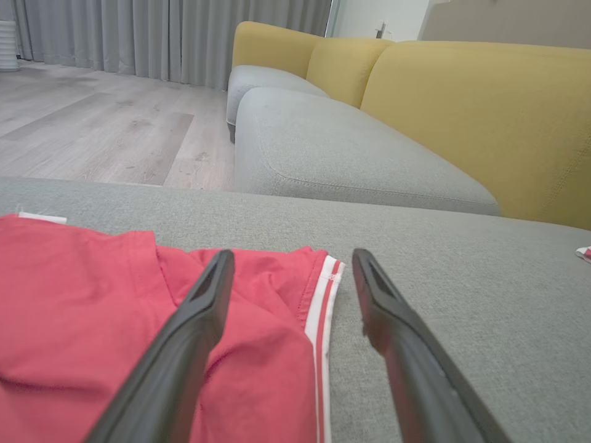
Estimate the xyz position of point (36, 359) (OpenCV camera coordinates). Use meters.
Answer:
(-0.091, 0.049, 0.099)

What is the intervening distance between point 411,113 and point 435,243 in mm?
951

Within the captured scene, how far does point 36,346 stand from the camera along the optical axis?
10.5 centimetres

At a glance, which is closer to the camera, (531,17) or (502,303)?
(502,303)

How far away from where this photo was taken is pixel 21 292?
0.138m

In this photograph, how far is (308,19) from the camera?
312.5 centimetres

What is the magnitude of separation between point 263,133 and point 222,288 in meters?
0.684

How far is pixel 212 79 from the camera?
321.4 centimetres

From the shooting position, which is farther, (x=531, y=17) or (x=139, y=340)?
(x=531, y=17)

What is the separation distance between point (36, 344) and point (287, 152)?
0.539 metres

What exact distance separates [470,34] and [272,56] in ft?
5.220

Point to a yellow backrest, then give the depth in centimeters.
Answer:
[513,123], 71.4 centimeters

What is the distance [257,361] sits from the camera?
0.120 m

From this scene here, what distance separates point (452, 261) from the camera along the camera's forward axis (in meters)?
0.281

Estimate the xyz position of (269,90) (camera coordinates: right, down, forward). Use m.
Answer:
(-0.108, -0.542, 1.265)

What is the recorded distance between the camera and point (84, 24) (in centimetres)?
276.3

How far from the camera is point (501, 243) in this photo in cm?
34.6

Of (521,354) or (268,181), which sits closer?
(521,354)
